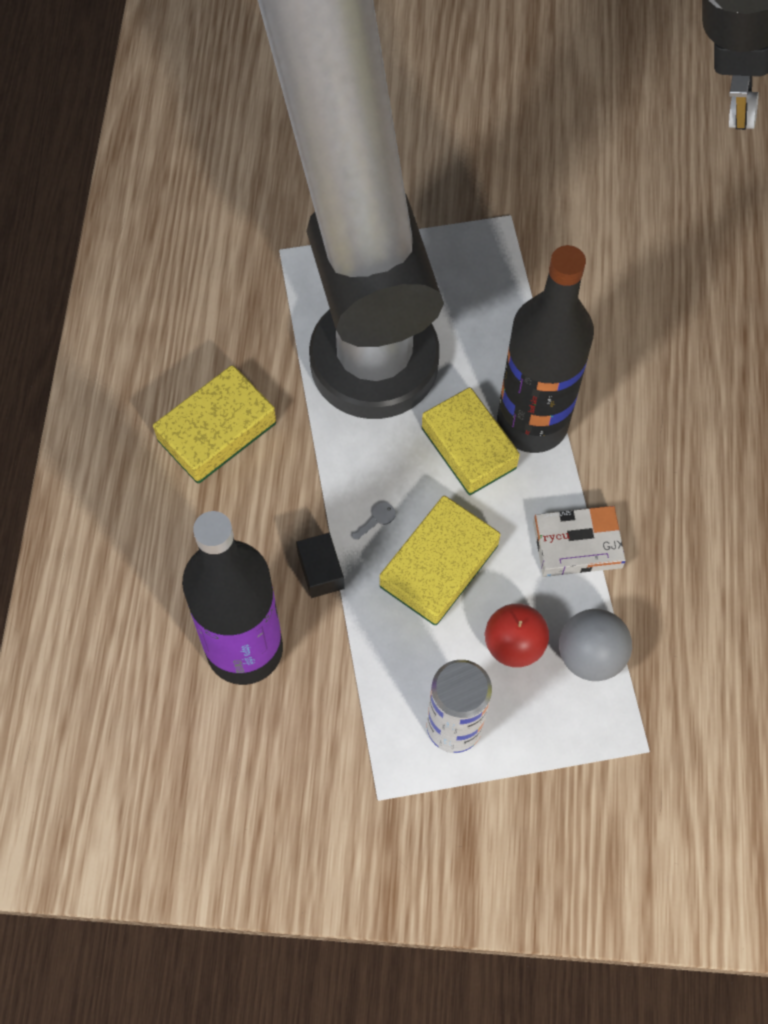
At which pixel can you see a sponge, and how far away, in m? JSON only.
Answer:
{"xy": [215, 424], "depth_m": 1.462}

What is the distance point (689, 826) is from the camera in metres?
1.338

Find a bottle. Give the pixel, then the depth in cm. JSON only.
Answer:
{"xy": [547, 358], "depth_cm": 131.4}

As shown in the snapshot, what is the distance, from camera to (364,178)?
116.3 cm

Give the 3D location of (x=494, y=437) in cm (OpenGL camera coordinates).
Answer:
(11.2, 7.6, -145.7)

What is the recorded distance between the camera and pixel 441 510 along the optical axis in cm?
142.8

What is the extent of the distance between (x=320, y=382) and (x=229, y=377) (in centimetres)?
9.4

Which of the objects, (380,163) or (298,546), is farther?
(298,546)

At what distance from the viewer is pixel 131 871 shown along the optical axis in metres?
1.319

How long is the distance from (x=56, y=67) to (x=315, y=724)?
1879 mm

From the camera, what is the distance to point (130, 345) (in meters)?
1.540

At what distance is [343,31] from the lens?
100.5 cm

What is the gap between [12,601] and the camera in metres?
1.423

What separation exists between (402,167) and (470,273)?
0.161 m

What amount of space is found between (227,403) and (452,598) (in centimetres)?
30.9

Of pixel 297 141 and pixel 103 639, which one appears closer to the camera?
pixel 297 141

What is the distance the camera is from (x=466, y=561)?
4.614 ft

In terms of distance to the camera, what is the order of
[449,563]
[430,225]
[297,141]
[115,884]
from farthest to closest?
1. [430,225]
2. [449,563]
3. [115,884]
4. [297,141]

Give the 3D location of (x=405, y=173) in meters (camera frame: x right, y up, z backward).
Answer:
(0.024, 0.385, -1.631)
